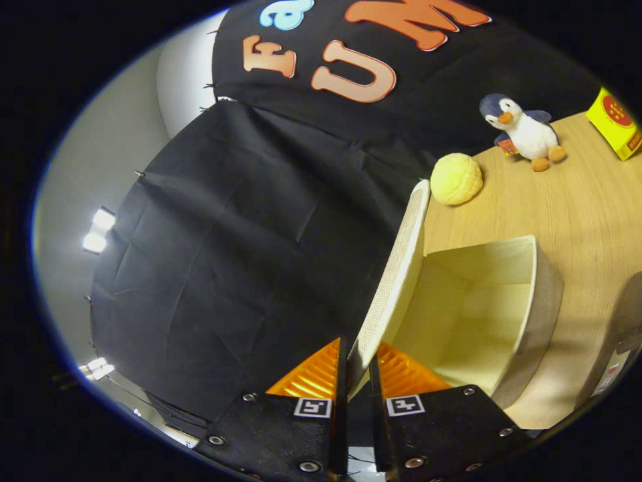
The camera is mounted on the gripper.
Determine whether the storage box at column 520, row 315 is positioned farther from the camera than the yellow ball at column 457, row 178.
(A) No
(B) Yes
A
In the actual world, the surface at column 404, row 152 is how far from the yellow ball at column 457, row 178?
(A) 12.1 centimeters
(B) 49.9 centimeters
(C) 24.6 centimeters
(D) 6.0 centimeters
B
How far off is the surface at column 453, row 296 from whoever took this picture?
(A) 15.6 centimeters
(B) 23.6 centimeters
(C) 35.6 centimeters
C
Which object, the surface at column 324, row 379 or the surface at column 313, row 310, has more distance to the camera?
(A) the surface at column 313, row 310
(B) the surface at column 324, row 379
A
